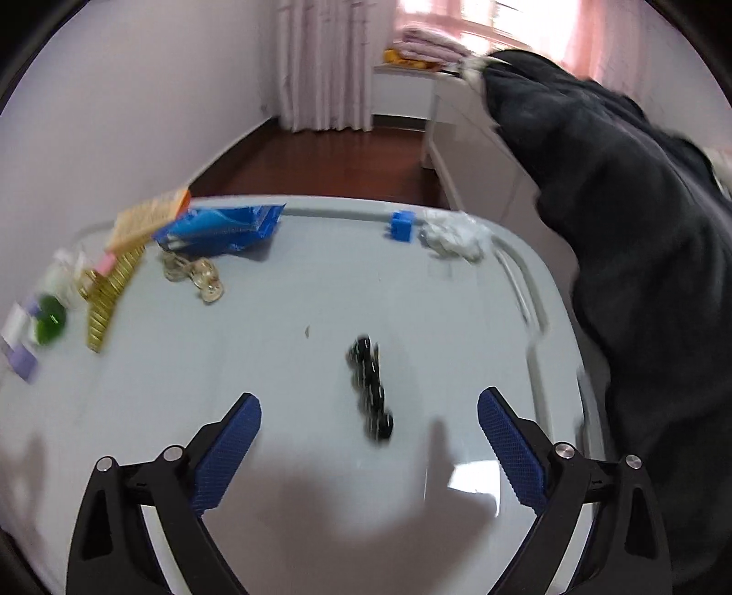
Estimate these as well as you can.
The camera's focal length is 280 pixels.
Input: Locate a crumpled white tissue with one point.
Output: 453,236
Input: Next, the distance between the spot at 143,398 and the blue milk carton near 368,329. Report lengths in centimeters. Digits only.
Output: can't see any blue milk carton
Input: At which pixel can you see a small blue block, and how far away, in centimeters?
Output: 401,225, 21.4 cm
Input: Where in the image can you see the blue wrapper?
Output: 220,228
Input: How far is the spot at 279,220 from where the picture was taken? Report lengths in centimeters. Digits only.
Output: 23.3
